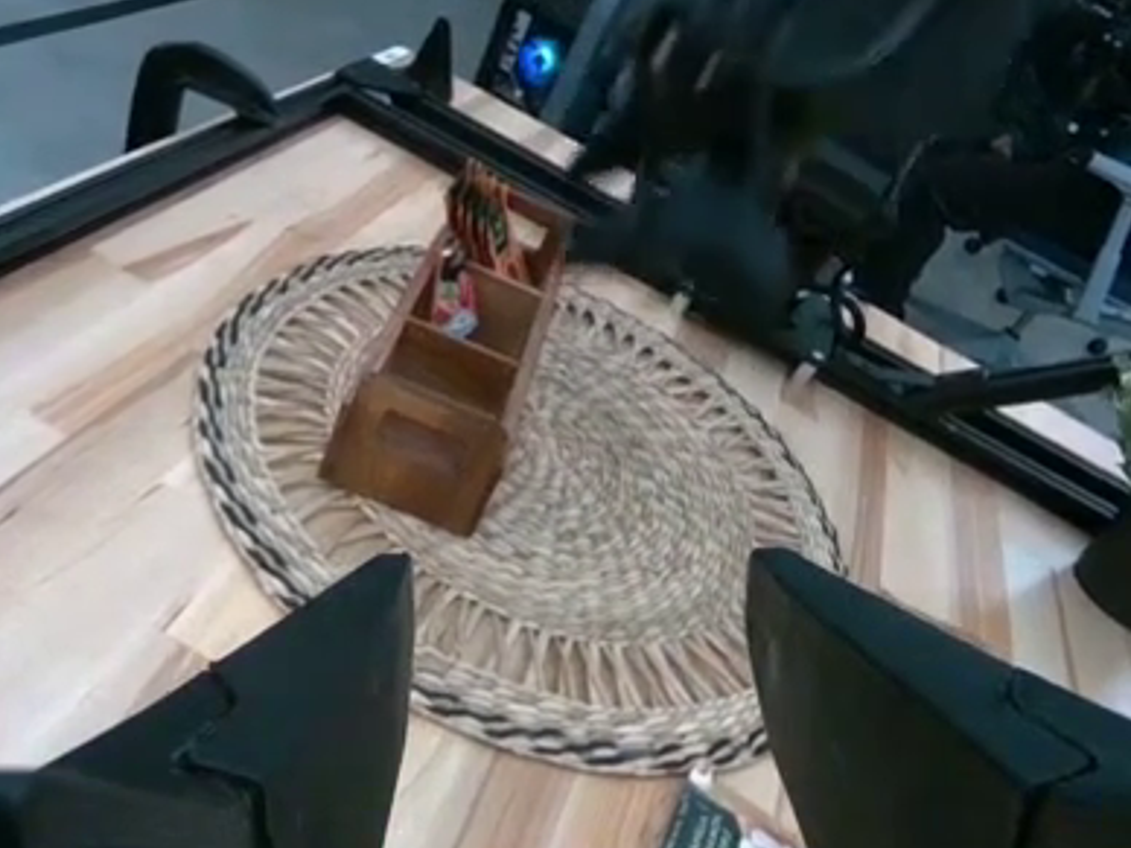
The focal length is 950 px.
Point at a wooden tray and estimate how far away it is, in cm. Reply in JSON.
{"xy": [427, 424], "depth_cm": 42.3}
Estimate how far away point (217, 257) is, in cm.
55.3
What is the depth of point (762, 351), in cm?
72.5
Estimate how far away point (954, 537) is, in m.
0.64
